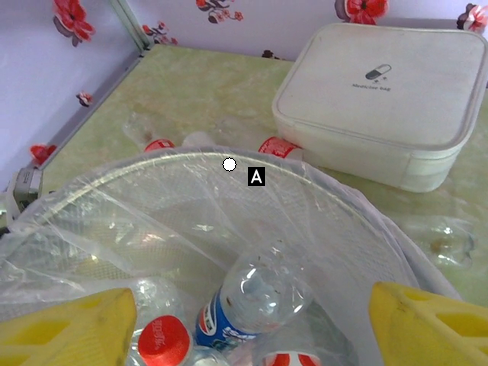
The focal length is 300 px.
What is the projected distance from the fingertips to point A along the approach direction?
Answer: Roughly 10.9 cm.
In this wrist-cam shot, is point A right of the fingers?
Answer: No.
